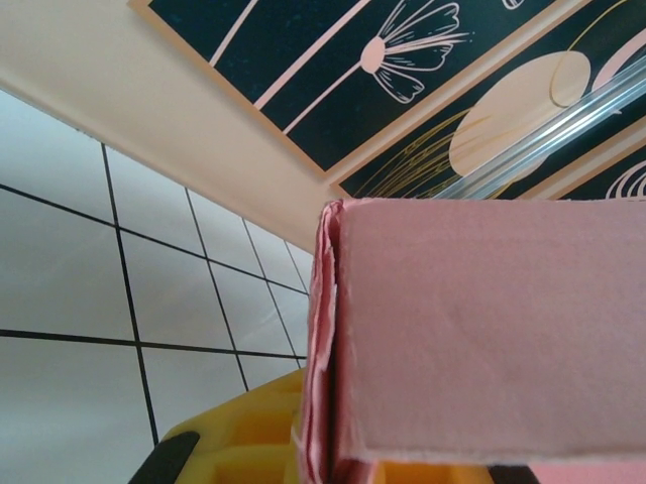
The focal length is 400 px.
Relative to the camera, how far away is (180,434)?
64mm

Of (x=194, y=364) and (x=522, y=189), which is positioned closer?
(x=194, y=364)

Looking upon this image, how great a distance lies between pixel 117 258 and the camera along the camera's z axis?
291 mm

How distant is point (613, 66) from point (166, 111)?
690mm

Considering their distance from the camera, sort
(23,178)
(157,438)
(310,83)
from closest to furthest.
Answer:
1. (157,438)
2. (23,178)
3. (310,83)

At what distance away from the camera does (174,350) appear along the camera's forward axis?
0.28 meters

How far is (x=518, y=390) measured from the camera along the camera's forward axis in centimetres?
4.7

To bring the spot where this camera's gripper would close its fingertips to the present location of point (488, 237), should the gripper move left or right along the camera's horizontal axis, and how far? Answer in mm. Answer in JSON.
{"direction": "right", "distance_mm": 23}

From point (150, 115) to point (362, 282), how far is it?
0.40 m

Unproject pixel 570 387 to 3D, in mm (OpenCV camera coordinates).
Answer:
(30, 17, 47)

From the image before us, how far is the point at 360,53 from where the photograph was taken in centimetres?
43.5

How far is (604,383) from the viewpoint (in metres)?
0.05

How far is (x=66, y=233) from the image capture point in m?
0.26

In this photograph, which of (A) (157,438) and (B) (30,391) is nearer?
(B) (30,391)

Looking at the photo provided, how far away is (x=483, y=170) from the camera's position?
740mm

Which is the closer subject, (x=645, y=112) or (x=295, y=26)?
(x=295, y=26)

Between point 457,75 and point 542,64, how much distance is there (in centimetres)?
15.2

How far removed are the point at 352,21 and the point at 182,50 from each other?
0.17 metres

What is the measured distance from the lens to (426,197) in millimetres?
747

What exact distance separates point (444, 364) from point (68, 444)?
0.21 m

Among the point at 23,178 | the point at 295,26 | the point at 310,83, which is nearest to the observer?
the point at 23,178

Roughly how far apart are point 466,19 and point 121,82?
0.38 metres

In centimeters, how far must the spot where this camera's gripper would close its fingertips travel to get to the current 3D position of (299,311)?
41.6

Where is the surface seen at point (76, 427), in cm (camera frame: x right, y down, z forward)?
(-12.3, 9.2, 19.9)

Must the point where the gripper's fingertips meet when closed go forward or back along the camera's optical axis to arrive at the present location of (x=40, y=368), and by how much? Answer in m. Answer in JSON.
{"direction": "forward", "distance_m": 0.107}

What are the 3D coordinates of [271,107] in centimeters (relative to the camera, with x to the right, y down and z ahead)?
(-5.6, -15.3, 44.5)

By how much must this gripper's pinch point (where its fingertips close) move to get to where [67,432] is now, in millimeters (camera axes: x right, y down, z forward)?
(-126, 58, 100)
